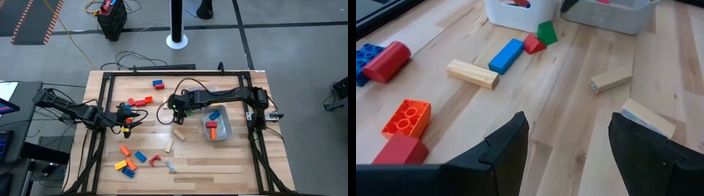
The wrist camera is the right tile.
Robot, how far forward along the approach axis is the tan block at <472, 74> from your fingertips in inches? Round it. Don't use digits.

eight inches

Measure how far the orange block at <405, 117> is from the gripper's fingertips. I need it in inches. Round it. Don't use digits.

nine inches

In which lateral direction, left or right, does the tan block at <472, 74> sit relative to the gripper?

left

